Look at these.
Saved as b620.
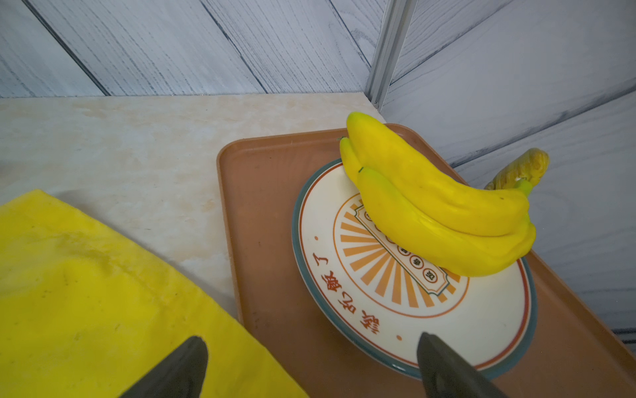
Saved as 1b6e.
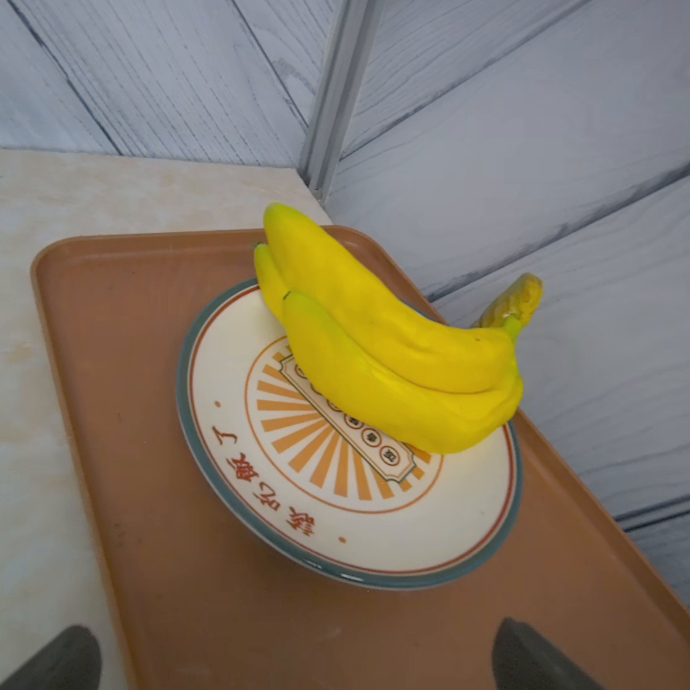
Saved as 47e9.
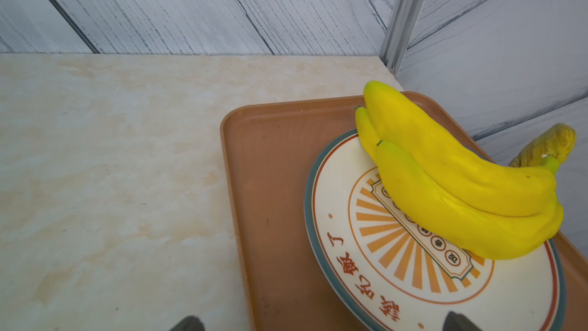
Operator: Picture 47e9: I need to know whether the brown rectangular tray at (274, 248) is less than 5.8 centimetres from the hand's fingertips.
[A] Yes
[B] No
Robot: [B]
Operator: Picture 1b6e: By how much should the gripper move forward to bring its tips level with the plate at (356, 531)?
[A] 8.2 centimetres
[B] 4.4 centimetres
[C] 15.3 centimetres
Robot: [A]
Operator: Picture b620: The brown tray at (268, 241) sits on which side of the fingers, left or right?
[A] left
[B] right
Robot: [A]
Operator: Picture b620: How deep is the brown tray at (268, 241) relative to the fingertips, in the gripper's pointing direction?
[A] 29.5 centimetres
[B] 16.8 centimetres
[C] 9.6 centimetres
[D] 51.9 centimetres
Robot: [C]
